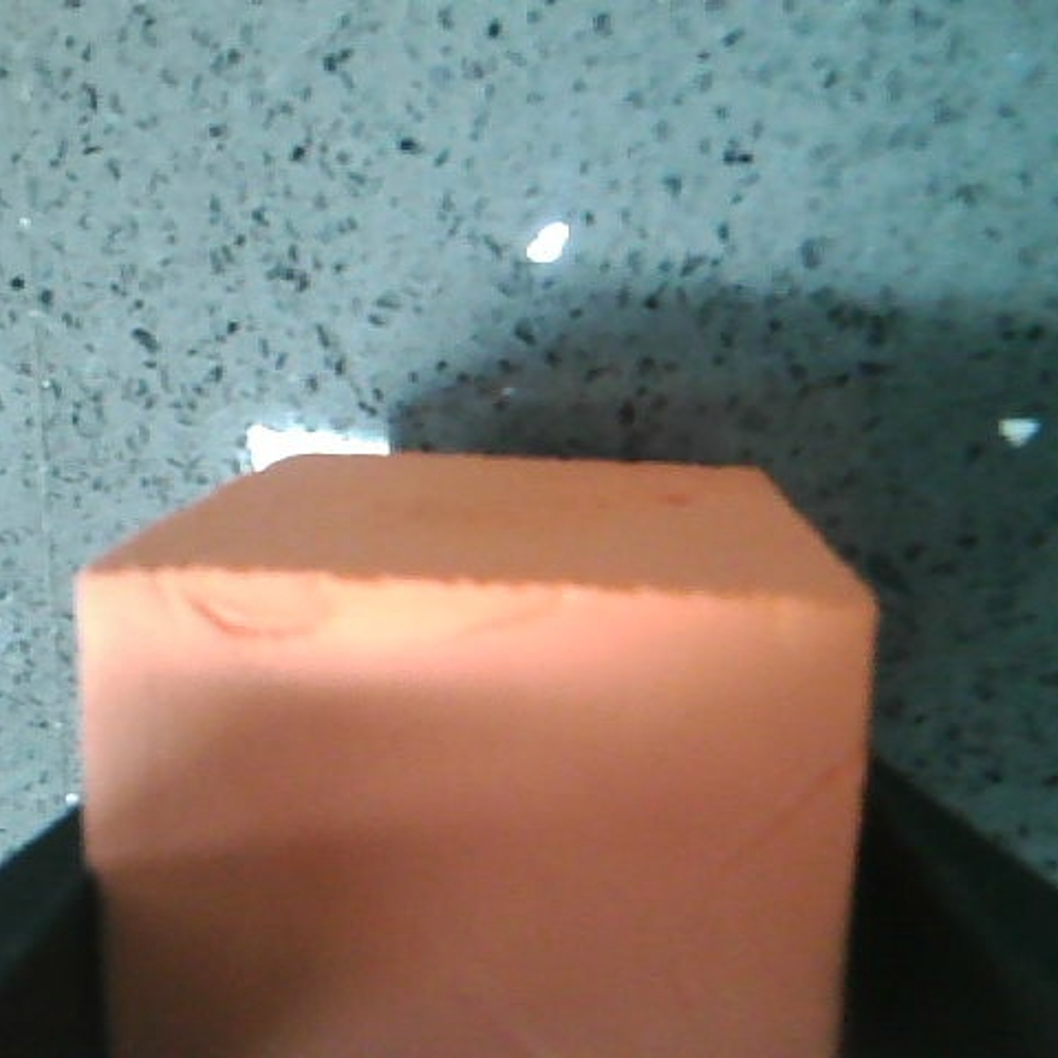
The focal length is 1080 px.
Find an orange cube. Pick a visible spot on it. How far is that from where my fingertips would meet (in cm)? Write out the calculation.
Where the fingertips would meet: pixel (512, 801), depth ≈ 11.7 cm
Orange cube: pixel (474, 752), depth ≈ 7.5 cm
Ahead = object depth - fingertip depth = 7.5 - 11.7 = -4.2 cm
Right of the fingertips ≈ -0.4 cm
Down from the fingertips ≈ -1.5 cm
Distance = sqrt(ahead^2 + right^2 + down^2) = sqrt((-4.2)^2 + (-0.4)^2 + (-1.5)^2) = 4.5 cm
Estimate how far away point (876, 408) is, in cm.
12.9
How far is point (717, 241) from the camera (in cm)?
13.1
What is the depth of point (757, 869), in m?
0.076
